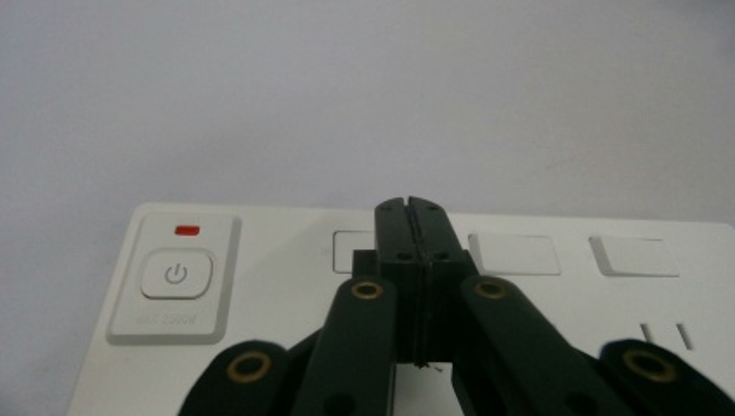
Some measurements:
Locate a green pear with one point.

This image doesn't seem to have a green pear in it.

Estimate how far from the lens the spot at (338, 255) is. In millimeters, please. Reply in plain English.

Maybe 114 millimeters.

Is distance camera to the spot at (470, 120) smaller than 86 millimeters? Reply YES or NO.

NO

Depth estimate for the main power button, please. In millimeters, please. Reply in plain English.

That's 103 millimeters.

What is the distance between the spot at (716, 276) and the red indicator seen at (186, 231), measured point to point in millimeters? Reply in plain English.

I get 175 millimeters.

